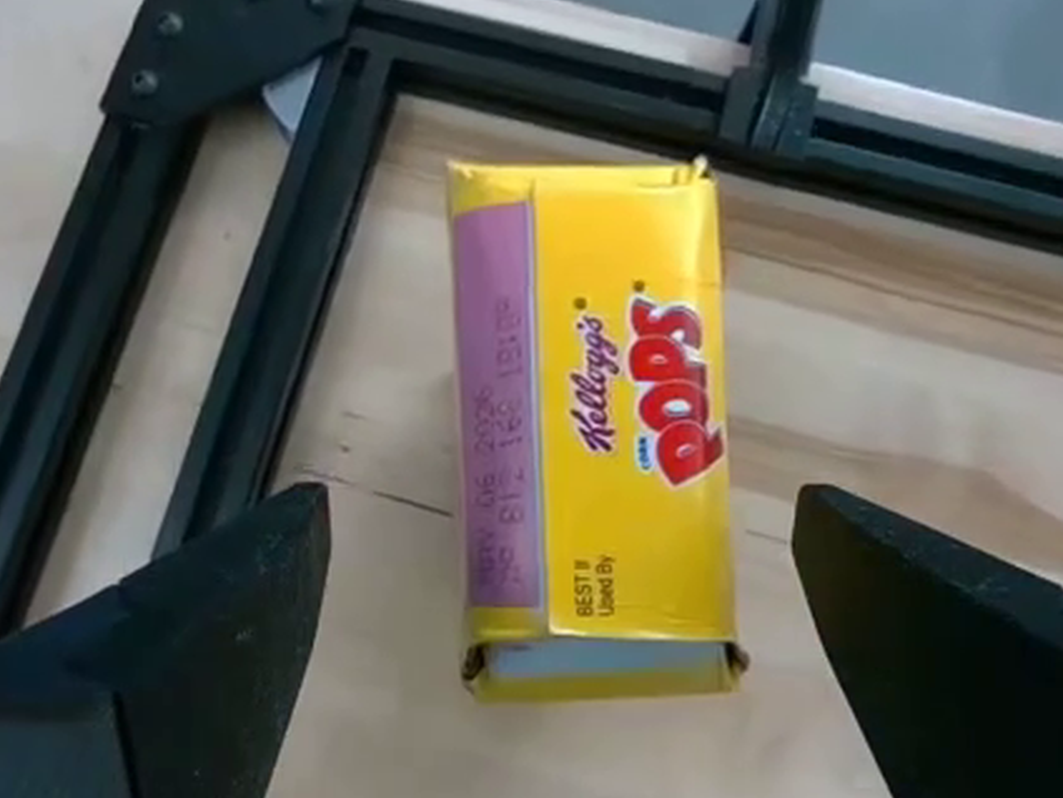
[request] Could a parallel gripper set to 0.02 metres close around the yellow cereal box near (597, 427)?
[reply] no
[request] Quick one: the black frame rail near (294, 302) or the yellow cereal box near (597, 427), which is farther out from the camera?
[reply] black frame rail
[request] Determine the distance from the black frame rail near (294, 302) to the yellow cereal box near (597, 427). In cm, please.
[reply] 15
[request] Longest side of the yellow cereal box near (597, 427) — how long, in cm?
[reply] 7
